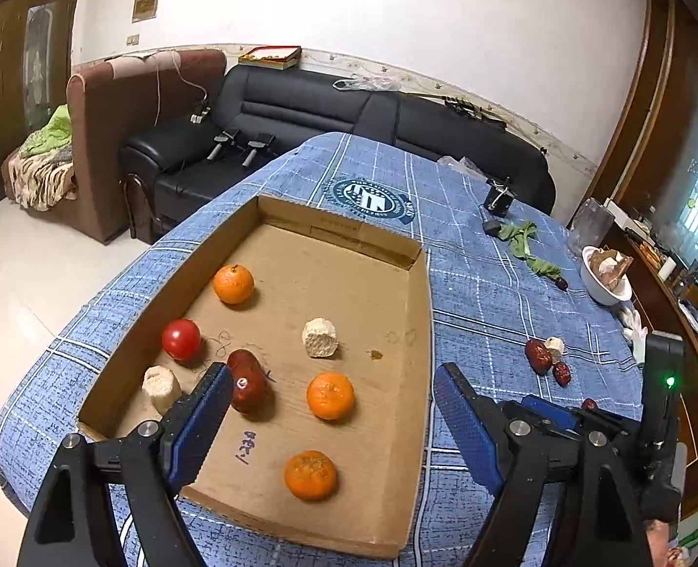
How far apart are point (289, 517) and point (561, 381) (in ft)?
1.045

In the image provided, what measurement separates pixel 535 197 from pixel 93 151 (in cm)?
208.8

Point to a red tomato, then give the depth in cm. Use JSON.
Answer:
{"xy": [181, 339], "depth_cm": 18.5}

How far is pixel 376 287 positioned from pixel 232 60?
6.224ft

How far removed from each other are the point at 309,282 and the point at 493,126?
1463 millimetres

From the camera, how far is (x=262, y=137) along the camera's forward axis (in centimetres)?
125.4

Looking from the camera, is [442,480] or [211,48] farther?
[211,48]

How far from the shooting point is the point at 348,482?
16.7 centimetres

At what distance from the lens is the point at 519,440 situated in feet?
0.218

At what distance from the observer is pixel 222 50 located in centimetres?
133.6

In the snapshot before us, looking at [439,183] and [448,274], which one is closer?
[448,274]

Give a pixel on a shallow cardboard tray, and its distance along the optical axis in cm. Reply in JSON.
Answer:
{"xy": [414, 298], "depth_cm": 30.0}

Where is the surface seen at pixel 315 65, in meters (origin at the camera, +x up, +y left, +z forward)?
(1.221, 0.172, 1.345)

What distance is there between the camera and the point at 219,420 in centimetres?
9.2

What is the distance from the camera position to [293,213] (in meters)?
0.337

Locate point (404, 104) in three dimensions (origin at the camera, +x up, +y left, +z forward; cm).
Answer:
(85.1, -27.1, 122.9)

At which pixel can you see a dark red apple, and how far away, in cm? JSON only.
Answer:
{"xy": [248, 381], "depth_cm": 17.5}

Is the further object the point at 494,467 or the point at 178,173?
the point at 178,173

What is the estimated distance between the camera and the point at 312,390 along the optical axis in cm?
19.0

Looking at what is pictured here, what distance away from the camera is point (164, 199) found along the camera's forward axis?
3.504 feet

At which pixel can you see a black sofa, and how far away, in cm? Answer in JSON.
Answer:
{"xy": [287, 117], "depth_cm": 130.3}
